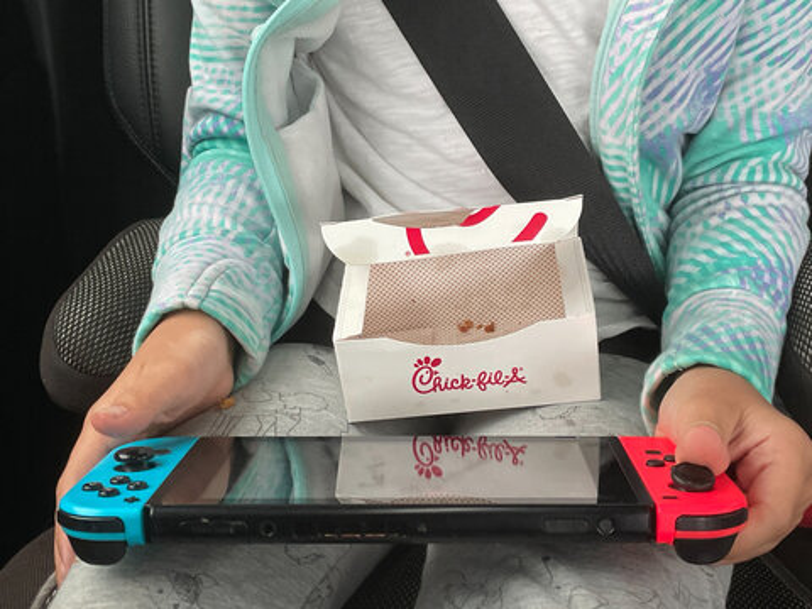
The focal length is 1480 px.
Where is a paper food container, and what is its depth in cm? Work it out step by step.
Location: (464, 312)
Endpoints: (335, 322), (592, 301)
Size in pixels = √((592 − 335)² + (322 − 301)²) = 258 px
Real size ≈ 10.7 cm
Distance from the camera = focal length × real size / size in pixels = 1480 × 10.7 / 258 = 61.4 cm
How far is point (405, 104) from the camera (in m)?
0.705
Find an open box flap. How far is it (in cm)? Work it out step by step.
Location: (450, 230)
Endpoints: (329, 244), (579, 217)
Size in pixels = √((579 − 329)² + (244 − 217)²) = 251 px
Real size ≈ 10.8 cm
Distance from the camera = focal length × real size / size in pixels = 1480 × 10.8 / 251 = 63.7 cm
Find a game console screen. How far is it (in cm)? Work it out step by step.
Location: (398, 471)
Endpoints: (171, 474), (621, 471)
Size in pixels = √((621 − 171)² + (474 − 471)²) = 450 px
Real size ≈ 17.0 cm
Distance from the camera = focal length × real size / size in pixels = 1480 × 17.0 / 450 = 55.9 cm
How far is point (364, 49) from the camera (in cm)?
70.5
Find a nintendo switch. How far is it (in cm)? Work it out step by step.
Location: (398, 493)
Endpoints: (63, 498), (738, 493)
Size in pixels = √((738 − 63)² + (498 − 493)²) = 675 px
Real size ≈ 24.5 cm
Distance from the camera = focal length × real size / size in pixels = 1480 × 24.5 / 675 = 53.7 cm
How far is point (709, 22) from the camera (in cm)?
64.6
